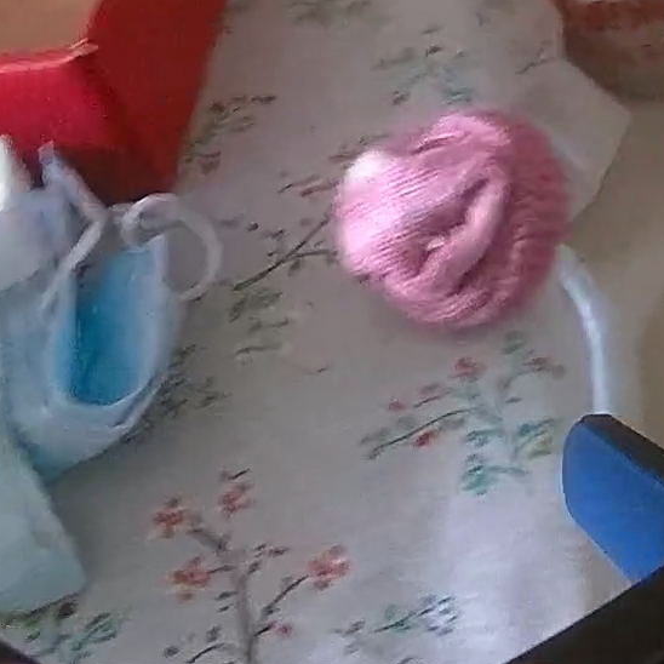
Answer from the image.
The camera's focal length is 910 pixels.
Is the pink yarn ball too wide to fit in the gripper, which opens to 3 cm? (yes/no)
Yes
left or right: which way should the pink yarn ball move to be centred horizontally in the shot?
Left
